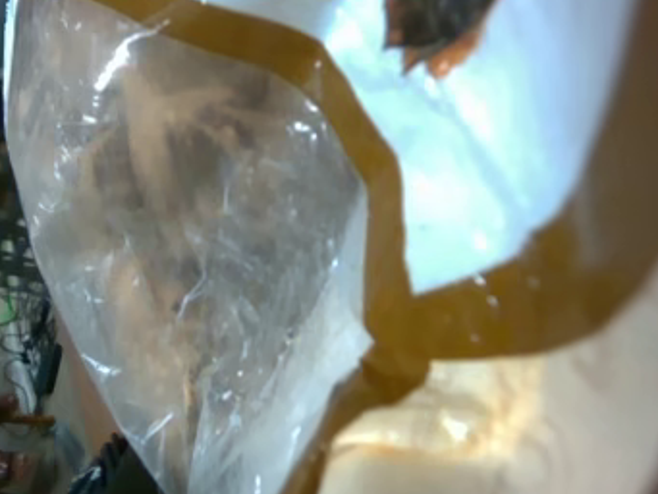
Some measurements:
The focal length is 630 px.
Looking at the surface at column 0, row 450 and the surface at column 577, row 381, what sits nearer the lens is the surface at column 577, row 381.
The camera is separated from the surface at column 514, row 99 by 40.2cm.
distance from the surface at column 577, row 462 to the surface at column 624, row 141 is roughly 18.3cm
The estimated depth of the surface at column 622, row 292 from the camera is 36.6cm.
